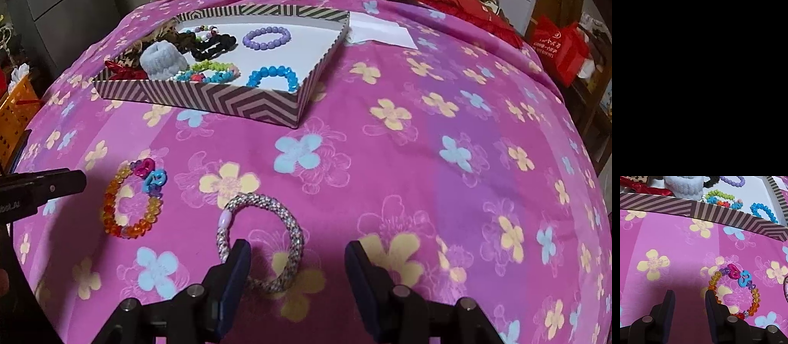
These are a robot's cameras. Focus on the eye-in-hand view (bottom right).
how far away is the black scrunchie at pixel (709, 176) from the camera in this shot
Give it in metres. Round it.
That's 0.26 m.
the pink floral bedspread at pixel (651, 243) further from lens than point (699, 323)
Yes
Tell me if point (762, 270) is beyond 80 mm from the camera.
Yes
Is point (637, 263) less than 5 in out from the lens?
No
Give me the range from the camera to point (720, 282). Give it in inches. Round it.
I'd estimate 7 in.
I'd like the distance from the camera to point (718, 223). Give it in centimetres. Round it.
Close to 21 cm.
